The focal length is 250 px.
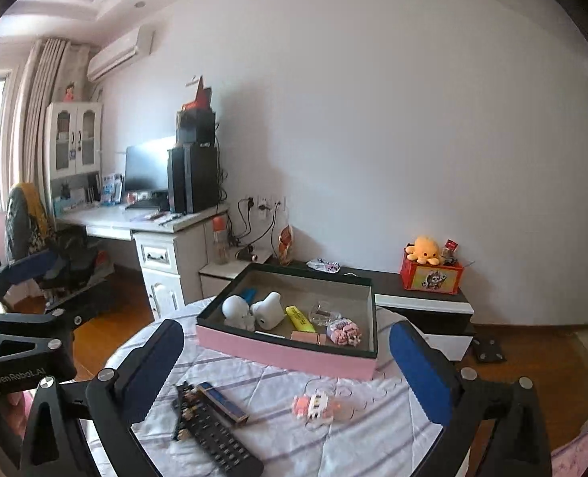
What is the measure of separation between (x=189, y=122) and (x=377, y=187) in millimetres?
1067

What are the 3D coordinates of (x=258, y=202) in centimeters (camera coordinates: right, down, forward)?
(-21.0, -21.7, 145.3)

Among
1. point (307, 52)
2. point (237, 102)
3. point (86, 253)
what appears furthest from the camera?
point (86, 253)

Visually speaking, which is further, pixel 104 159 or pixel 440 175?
pixel 104 159

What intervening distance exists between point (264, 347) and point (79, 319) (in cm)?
26.8

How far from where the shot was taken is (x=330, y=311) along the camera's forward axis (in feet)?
1.390

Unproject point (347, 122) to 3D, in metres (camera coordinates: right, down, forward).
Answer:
(0.294, -0.630, 1.214)

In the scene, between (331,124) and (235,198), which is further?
(235,198)

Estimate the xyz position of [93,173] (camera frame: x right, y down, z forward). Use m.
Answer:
(-1.865, -0.644, 1.688)

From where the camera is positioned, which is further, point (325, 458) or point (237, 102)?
point (237, 102)

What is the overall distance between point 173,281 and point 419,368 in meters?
1.227

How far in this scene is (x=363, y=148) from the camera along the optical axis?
123.3 cm

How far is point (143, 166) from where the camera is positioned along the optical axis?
140.1cm

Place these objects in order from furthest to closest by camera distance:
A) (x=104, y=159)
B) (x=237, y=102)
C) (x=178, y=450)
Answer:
(x=104, y=159) > (x=237, y=102) > (x=178, y=450)

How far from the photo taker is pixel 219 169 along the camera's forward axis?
57.16 inches

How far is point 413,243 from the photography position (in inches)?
51.01

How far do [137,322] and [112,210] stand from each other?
2.763 ft

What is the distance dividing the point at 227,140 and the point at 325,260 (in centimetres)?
93.8

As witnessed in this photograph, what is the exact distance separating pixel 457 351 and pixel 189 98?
1.999 meters

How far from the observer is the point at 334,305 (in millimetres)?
494

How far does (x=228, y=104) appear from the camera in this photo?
1.328 metres

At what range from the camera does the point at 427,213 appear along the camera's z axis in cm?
123.6

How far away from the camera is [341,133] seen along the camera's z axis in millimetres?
1240
